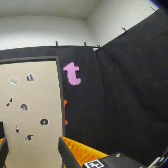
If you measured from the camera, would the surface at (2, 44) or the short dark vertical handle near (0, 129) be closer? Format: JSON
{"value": "short dark vertical handle near (0, 129)"}
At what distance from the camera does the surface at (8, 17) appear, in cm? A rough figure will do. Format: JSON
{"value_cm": 141}
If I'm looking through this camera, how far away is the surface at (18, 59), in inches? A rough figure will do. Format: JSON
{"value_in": 19}
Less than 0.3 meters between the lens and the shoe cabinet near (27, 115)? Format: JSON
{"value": false}
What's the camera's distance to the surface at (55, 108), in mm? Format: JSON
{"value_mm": 510}
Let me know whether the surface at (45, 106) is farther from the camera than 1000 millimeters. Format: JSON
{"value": false}
